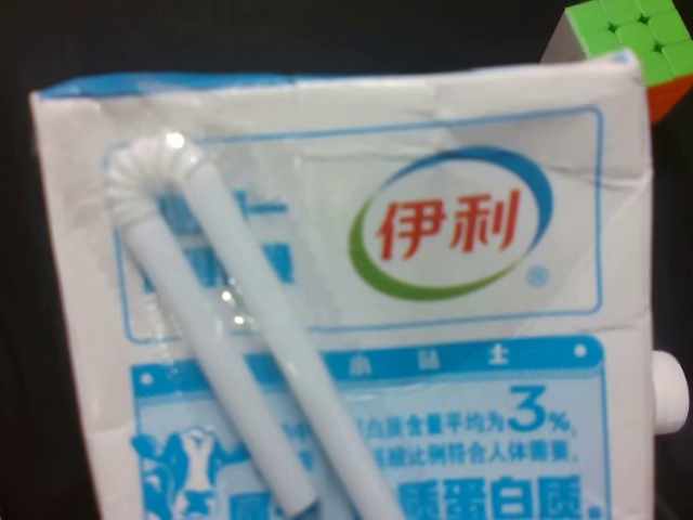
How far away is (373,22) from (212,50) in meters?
0.105

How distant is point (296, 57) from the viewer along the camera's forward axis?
0.423 m

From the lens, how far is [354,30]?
1.408 ft

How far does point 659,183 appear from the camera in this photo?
41.7 cm

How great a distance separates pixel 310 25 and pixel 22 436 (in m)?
0.299

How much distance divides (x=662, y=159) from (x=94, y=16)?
14.66 inches

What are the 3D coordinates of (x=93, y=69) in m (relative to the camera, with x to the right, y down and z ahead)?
(-0.160, -0.120, 0.418)

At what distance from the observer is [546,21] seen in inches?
17.46

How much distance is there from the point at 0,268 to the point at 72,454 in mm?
115

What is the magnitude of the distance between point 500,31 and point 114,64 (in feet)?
0.820

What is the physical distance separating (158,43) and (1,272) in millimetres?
169

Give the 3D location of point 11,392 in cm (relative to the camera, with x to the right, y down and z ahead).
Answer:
(-18.7, 7.3, 36.9)

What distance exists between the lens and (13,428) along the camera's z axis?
36.5 centimetres

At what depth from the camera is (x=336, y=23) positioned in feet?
1.409

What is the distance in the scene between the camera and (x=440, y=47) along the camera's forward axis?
43.2cm

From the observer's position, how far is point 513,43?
43.7 cm

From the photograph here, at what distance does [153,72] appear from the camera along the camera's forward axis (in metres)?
0.418

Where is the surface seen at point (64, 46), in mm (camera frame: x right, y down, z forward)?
(-180, -136, 421)
